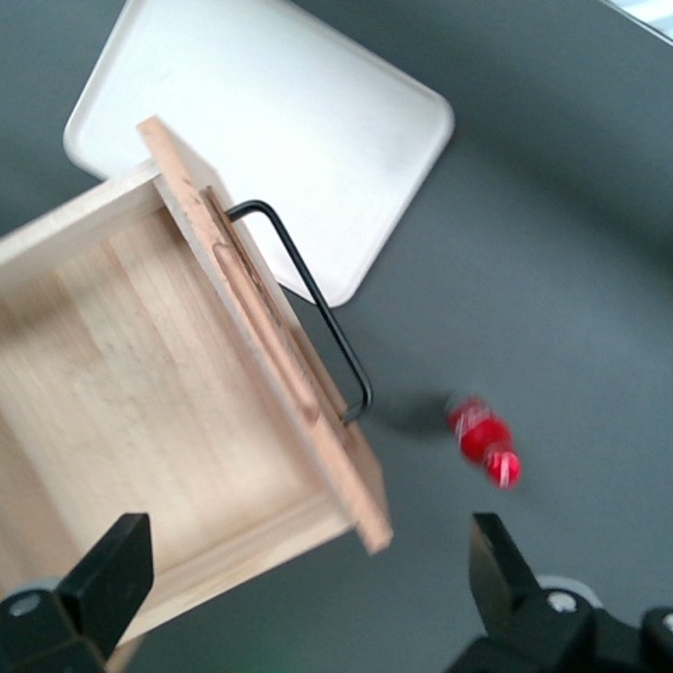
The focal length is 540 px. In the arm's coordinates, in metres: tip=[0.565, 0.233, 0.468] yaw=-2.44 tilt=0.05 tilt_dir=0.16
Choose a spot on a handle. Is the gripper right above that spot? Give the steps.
Handle: pixel (253, 206)
Where the gripper would land: (332, 416)
Offset right in the image ≈ -0.058 m
Offset up in the image ≈ 0.120 m
Image right, in the arm's axes = (cos(yaw), sin(yaw)) = (cos(-2.44), sin(-2.44)) = (-0.764, -0.645)
Image up, in the arm's axes = (-sin(yaw), cos(yaw)) = (0.645, -0.764)
Move = offset right × image right + offset up × image up = -0.058 × (-0.764, -0.645) + 0.120 × (0.645, -0.764) = (0.122, -0.054) m
Target = tip + move = (0.565, 0.233) + (0.122, -0.054) = (0.687, 0.179) m
Length of the move = √(0.122² + (-0.054)²) = 0.133 m
Lined up (within 0.02 m)? 0.133 ≥ 0.02, so no
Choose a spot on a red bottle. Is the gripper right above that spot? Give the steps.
Red bottle: pixel (483, 435)
Where the gripper would land: (332, 416)
Offset right in the image ≈ 0.128 m
Offset up in the image ≈ -0.079 m
Image right, in the arm's axes = (cos(yaw), sin(yaw)) = (cos(-2.44), sin(-2.44)) = (-0.764, -0.645)
Image up, in the arm's axes = (-sin(yaw), cos(yaw)) = (0.645, -0.764)
Move = offset right × image right + offset up × image up = 0.128 × (-0.764, -0.645) + (-0.079) × (0.645, -0.764) = (-0.149, -0.022) m
Target = tip + move = (0.565, 0.233) + (-0.149, -0.022) = (0.416, 0.211) m
Length of the move = √((-0.149)² + (-0.022)²) = 0.151 m
Lined up (within 0.02 m)? 0.151 ≥ 0.02, so no
